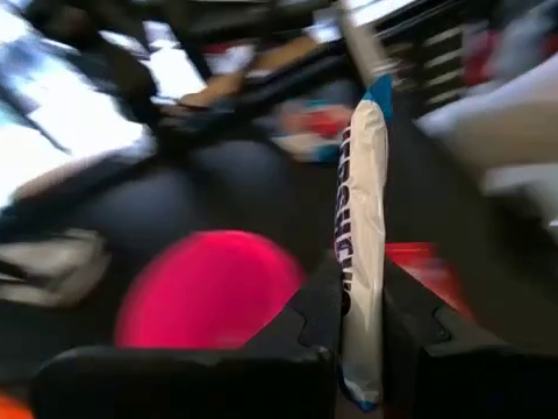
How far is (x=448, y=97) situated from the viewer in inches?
29.71

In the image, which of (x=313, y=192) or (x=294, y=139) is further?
(x=294, y=139)

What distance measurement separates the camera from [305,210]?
0.491 metres

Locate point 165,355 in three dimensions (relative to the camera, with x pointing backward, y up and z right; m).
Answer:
(-0.037, -0.014, -0.011)

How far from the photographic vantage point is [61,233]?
571 millimetres

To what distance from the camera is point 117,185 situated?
65.7 cm

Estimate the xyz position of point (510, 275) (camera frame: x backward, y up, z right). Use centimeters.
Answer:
(-35.5, -6.5, 23.0)

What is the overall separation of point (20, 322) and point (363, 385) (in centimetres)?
59.8

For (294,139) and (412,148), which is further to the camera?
(294,139)

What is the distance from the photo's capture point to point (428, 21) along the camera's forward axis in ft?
2.107

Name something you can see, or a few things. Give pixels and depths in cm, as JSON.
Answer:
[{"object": "blue-and-white candy", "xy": [360, 233], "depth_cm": 9.2}]

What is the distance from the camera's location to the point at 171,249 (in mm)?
526

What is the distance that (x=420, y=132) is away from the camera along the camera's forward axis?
51.0cm

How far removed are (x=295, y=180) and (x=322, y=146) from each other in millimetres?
70

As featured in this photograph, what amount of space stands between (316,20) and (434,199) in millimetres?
466

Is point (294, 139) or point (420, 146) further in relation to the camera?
point (294, 139)

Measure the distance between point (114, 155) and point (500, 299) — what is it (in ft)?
2.101

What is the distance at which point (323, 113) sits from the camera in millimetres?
597
